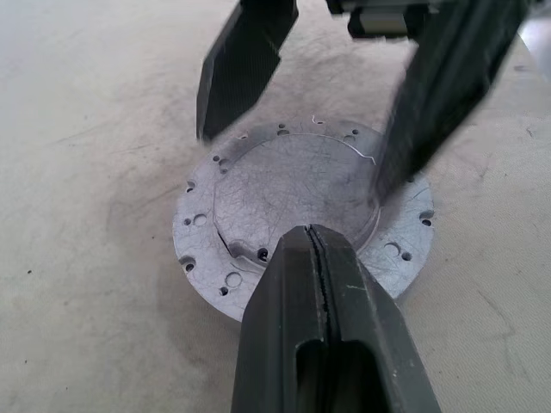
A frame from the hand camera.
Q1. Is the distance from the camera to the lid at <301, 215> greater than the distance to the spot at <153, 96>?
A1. nope

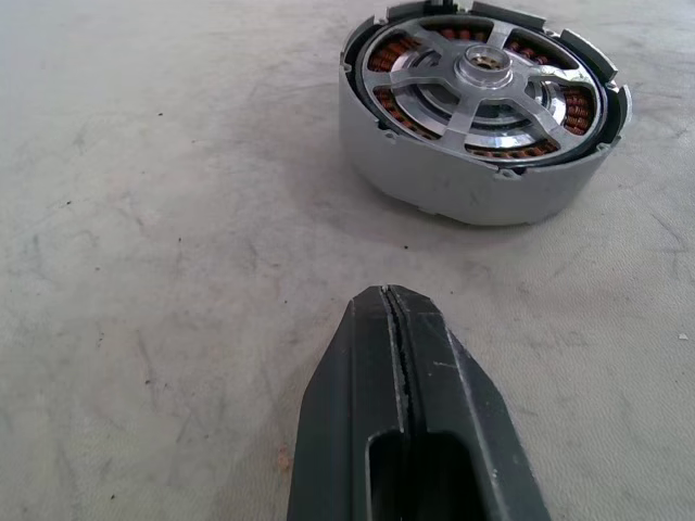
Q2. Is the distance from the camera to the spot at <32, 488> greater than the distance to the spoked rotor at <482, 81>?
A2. nope

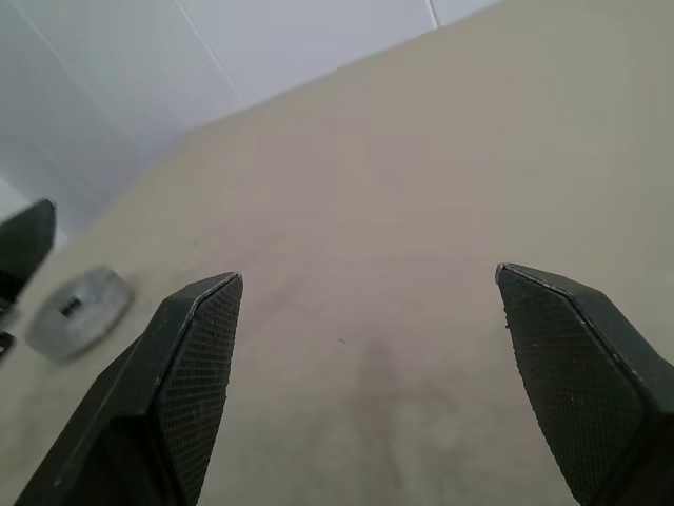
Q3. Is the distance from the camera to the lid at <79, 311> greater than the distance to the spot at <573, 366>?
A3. yep

